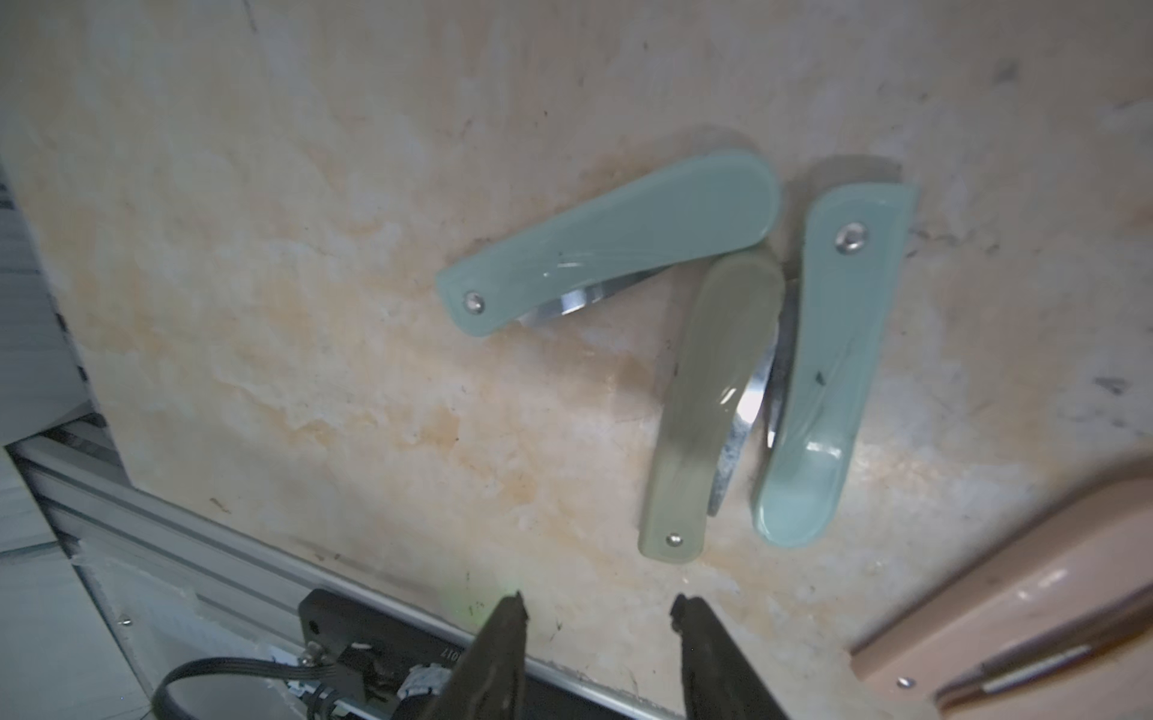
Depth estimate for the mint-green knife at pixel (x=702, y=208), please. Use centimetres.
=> 9.9 cm
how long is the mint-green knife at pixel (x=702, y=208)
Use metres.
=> 0.097 m
